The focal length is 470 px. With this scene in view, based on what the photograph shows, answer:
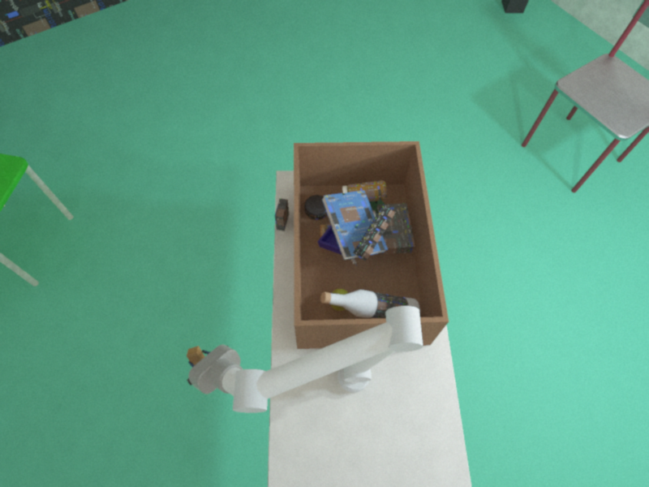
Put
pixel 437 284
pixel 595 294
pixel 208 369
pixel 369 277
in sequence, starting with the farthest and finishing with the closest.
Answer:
pixel 595 294 → pixel 369 277 → pixel 437 284 → pixel 208 369

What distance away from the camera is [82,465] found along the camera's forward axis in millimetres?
1877

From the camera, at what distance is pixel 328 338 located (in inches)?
51.28

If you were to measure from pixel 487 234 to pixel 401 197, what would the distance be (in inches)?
38.14

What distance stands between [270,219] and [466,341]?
113.6cm

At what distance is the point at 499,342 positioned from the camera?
2.145 metres

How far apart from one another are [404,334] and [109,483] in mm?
1575

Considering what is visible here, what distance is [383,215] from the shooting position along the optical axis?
138.4 centimetres

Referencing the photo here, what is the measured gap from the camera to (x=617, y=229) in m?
2.444

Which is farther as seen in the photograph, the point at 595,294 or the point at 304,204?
the point at 595,294

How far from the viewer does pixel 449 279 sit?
229.1 centimetres

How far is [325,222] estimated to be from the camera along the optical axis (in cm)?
158.9

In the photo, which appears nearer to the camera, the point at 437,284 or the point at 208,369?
the point at 208,369

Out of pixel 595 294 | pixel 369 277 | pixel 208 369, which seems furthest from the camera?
pixel 595 294

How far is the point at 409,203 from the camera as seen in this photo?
1590 mm

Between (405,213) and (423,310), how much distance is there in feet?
1.050

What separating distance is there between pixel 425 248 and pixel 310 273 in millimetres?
374

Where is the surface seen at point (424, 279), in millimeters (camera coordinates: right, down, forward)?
(301, 108, 1396)

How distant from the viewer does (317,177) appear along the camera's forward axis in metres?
1.616

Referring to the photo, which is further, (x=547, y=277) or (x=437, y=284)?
(x=547, y=277)

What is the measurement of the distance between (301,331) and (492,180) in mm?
1767

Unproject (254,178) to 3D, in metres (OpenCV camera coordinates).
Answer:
(-0.386, -0.354, 2.556)

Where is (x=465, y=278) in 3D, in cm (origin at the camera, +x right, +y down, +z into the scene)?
(69.4, 17.4, 229.4)
